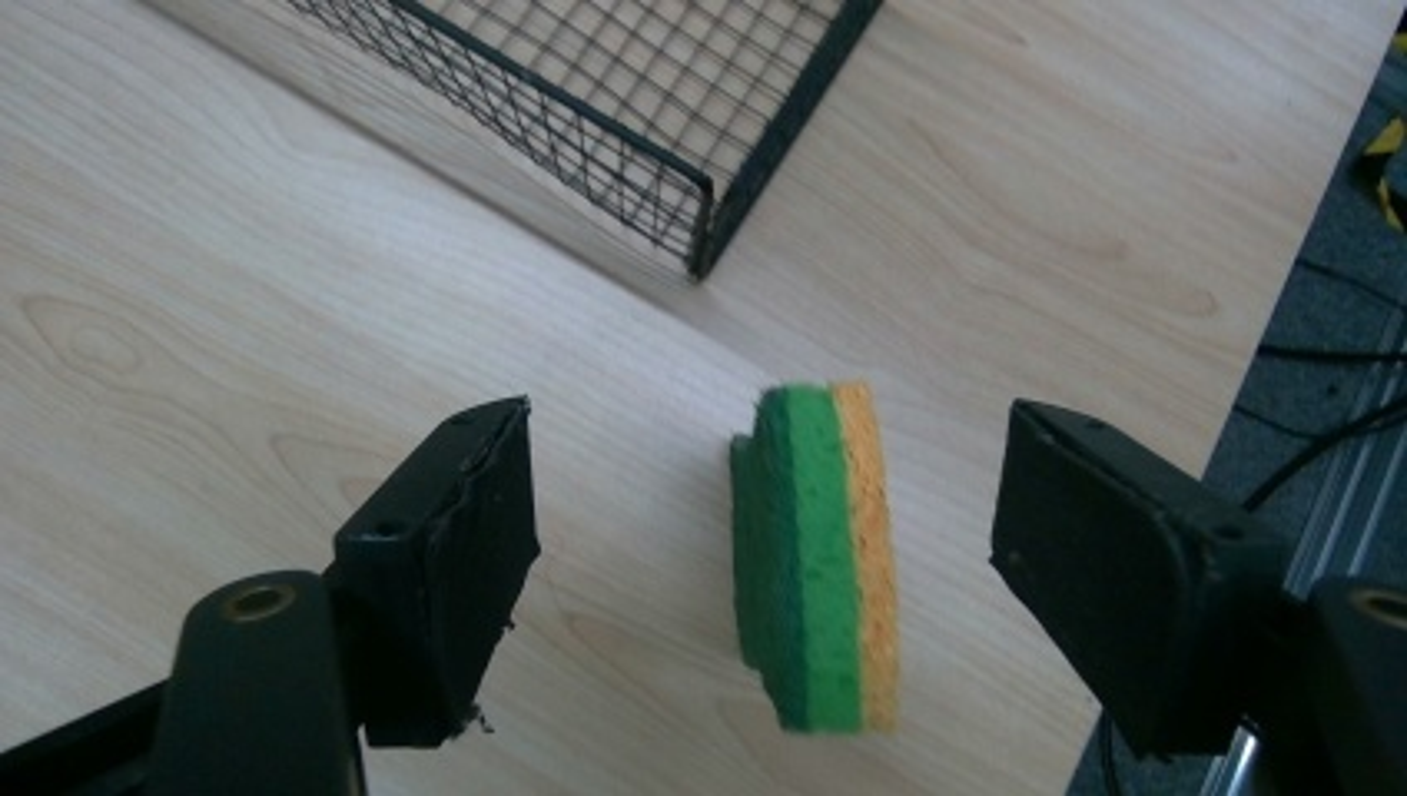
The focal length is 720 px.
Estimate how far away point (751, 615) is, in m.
0.199
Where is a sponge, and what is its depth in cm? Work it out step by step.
Location: (811, 562)
Endpoints: (806, 385), (822, 730)
Apparent size = √((822 − 806)² + (730 − 385)²) = 345 px
True size ≈ 7.4 cm
Depth = focal length × true size ÷ apparent size = 720 × 7.4 ÷ 345 = 15.4 cm
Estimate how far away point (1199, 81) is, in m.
0.293
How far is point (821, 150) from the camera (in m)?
0.275
